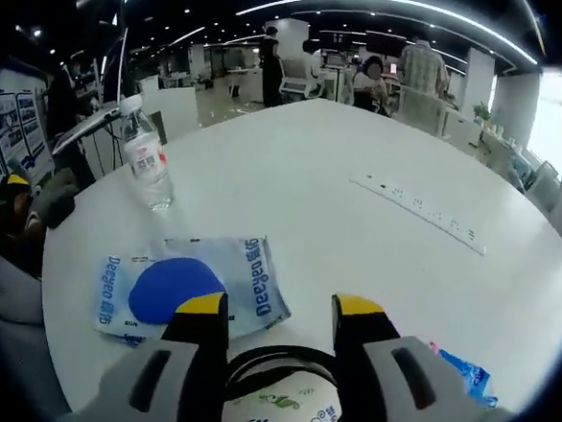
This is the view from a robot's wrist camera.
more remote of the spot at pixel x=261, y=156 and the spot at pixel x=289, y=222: The spot at pixel x=261, y=156.
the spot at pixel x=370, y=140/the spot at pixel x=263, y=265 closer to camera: The spot at pixel x=263, y=265.
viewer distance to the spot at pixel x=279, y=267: 22 cm.
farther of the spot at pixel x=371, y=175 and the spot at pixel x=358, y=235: The spot at pixel x=371, y=175.
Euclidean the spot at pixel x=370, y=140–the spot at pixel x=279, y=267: 45 cm.
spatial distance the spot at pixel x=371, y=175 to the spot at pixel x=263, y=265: 28 cm.
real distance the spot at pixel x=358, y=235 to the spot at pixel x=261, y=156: 25 cm.
